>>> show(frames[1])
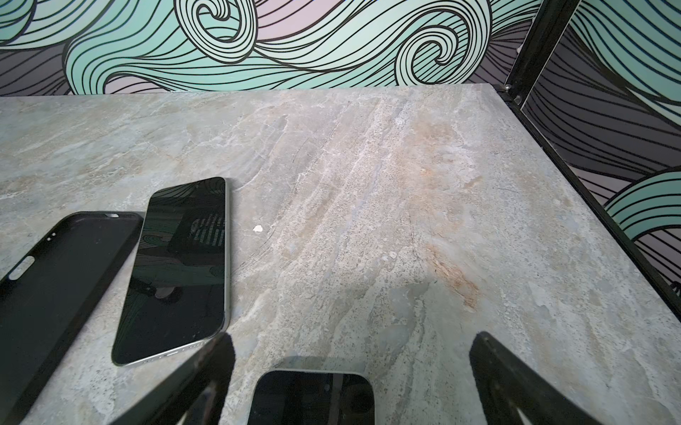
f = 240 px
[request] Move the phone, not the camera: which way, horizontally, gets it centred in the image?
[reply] right
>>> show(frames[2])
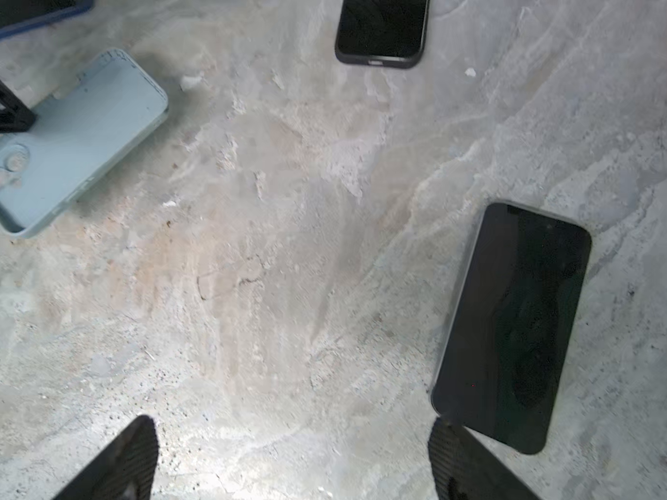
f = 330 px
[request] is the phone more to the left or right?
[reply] right
